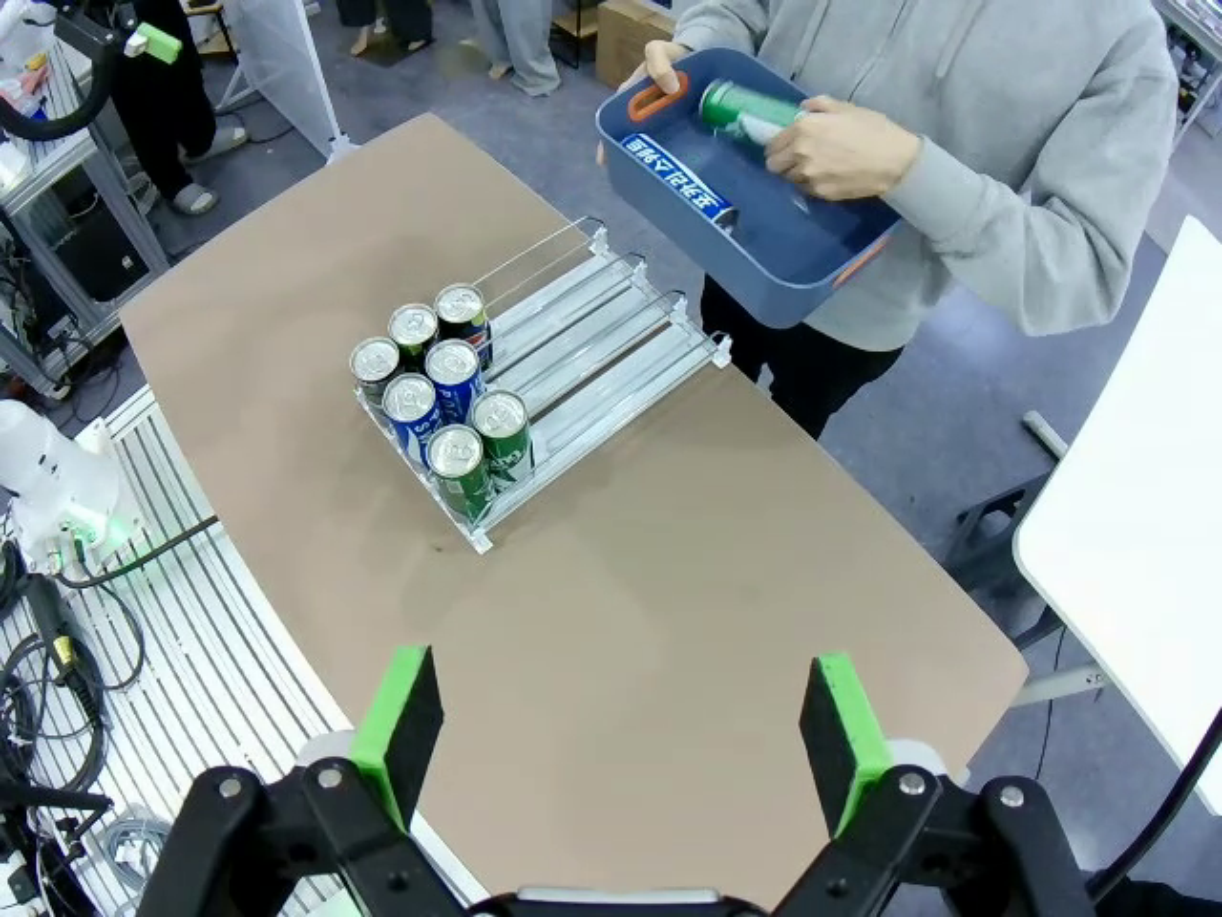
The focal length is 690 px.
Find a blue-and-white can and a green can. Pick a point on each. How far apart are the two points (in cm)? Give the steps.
Blue-and-white can: pixel (451, 363), depth ~ 64.0 cm
Green can: pixel (753, 115), depth ~ 60.1 cm
Difference in the image plane ~ 38.3 cm
Depth difference = 64.0 - 60.1 = 3.9 cm
Total distance = sqrt(difference in the image plane**2 + depth difference**2) = sqrt(38.3**2 + 3.9**2) = 38.5 cm
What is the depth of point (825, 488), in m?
0.76
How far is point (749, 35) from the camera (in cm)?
66.8
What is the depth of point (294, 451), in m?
0.75
